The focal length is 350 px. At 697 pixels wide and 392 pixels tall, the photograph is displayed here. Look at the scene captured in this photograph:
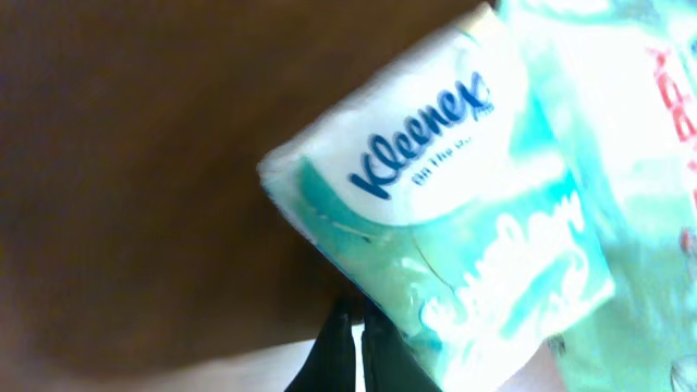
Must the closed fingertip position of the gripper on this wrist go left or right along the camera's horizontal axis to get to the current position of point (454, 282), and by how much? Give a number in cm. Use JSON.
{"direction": "right", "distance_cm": 2.5}

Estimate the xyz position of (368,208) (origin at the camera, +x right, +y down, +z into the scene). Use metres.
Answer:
(0.005, 0.003, 0.075)

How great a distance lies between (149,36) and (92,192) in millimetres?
36

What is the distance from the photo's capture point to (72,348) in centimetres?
8.1

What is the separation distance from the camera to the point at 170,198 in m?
0.080

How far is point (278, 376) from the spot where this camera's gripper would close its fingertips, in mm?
24

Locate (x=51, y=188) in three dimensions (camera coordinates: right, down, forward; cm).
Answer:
(-6.2, -0.1, 7.4)

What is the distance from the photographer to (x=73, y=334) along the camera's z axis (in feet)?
0.263

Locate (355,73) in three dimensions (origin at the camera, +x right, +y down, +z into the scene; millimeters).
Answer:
(3, -30, 87)

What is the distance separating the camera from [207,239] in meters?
0.084

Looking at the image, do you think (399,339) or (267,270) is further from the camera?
(267,270)

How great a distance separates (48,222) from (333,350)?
6.6 centimetres

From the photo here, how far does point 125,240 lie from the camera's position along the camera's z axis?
0.079 metres

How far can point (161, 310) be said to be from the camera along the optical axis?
0.278 ft

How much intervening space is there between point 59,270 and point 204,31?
2.42 inches

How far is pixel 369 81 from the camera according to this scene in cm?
8.8

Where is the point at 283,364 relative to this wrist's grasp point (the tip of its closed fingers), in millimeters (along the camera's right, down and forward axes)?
(-17, 12, 2)

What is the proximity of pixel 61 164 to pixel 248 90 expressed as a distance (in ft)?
0.138

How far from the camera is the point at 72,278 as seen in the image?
0.256 feet

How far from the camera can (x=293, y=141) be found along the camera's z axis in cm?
8.4

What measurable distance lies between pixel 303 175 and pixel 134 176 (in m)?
0.038

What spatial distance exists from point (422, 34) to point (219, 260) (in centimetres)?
7.6
